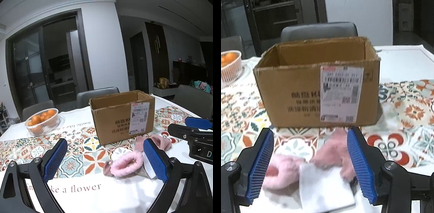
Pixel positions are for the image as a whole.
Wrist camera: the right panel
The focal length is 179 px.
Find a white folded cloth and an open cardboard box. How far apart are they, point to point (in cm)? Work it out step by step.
White folded cloth: pixel (325, 188), depth ≈ 21.9 cm
Open cardboard box: pixel (317, 84), depth ≈ 31.3 cm
Difference in the image plane ≈ 14.5 cm
Depth difference = 31.3 − 21.9 = 9.4 cm
Straight-line distance = √(difference in the image plane² + depth difference²) = √(14.5² + 9.4²) = 17.3 cm
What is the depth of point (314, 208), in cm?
19.9
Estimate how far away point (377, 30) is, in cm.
143.6
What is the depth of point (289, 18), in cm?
330.1
